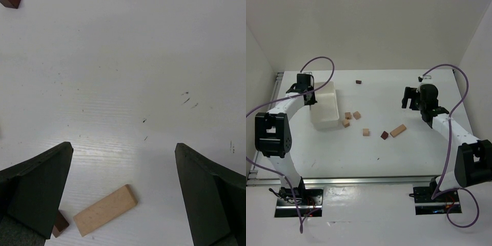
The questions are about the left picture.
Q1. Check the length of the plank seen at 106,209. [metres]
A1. It comes to about 0.093 m.

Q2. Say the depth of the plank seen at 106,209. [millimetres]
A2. It's about 276 mm away.

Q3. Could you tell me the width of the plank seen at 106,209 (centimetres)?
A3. I'd put it at 3.1 cm.

